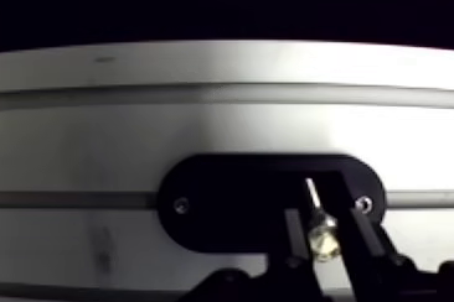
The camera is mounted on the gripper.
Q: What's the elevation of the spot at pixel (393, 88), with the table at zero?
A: 0.0 inches.
